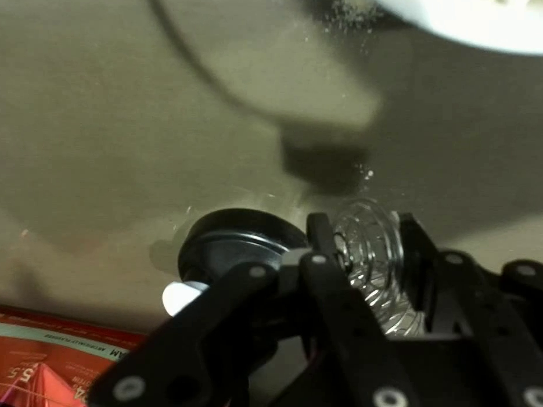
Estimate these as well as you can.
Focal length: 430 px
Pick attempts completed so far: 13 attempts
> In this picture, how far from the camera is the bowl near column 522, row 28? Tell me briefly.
Looking through the camera, the bowl near column 522, row 28 is about 109 mm away.
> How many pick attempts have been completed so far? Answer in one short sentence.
So far, 13 pick attempts have been completed.
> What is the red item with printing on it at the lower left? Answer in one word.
Package
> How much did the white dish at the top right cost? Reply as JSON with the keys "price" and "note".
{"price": null, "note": "The price can't be told from the photo."}
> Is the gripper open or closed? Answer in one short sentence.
The gripper is partly open, with its fingers apart.
